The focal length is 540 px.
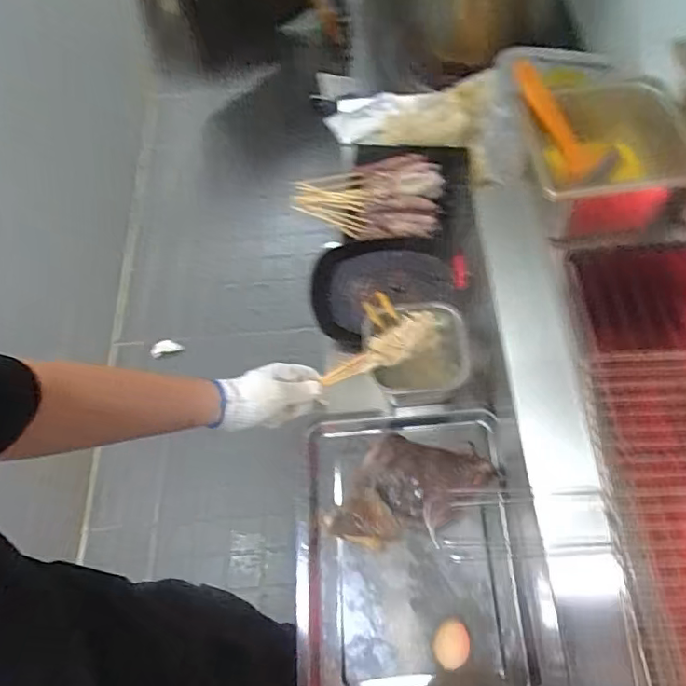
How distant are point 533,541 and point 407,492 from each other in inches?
6.53

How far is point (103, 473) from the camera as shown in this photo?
1508 mm

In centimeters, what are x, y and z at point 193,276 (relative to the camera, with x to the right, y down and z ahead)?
(-50.0, -21.8, 194.0)

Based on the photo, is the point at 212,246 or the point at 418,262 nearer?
the point at 418,262

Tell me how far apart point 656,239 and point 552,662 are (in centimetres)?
49.3

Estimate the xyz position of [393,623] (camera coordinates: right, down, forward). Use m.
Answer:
(0.062, 0.344, 0.637)

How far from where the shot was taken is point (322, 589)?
66.7 cm

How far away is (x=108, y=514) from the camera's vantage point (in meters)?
1.472

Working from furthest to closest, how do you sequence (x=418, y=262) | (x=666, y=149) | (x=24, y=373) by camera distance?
1. (x=418, y=262)
2. (x=666, y=149)
3. (x=24, y=373)

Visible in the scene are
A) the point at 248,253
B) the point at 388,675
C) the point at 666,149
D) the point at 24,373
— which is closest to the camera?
the point at 24,373

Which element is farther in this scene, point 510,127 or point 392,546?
point 510,127

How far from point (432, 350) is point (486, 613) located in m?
0.329

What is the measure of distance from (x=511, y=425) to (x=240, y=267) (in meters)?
1.335

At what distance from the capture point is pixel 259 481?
1.494 meters

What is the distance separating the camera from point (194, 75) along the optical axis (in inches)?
96.11

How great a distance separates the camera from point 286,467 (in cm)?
148.9

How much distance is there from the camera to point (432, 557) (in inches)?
25.90

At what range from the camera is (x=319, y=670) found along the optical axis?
61.8 centimetres

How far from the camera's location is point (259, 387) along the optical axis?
2.209 feet

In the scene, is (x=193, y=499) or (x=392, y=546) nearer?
(x=392, y=546)

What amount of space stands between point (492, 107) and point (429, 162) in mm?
145

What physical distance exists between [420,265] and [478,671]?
55.9cm

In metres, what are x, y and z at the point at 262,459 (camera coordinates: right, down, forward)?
(-0.218, 0.325, 1.502)
